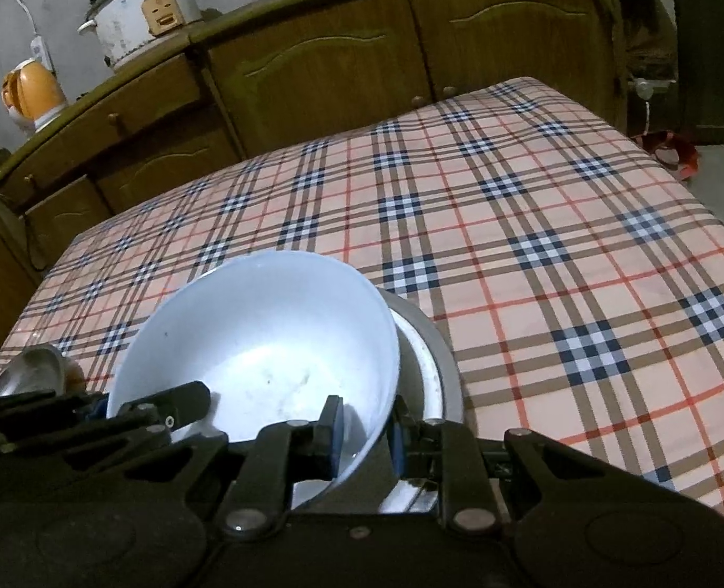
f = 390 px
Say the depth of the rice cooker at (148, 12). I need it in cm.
60 cm.
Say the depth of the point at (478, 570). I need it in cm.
4 cm.
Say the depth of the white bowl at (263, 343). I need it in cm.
19 cm.
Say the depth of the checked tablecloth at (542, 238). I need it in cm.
28 cm.
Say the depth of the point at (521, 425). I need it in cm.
18 cm.
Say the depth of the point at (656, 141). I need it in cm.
75 cm.
